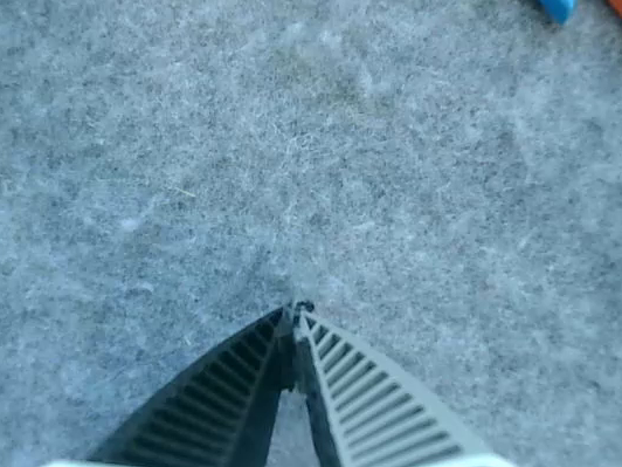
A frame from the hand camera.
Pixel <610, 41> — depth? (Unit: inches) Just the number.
5.3
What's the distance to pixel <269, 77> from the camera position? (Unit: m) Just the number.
0.139
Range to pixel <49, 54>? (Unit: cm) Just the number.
14.3
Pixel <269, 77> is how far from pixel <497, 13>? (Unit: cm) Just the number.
6.0
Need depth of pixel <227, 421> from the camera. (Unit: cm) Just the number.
9.1
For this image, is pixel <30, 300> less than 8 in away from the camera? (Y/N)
Y.
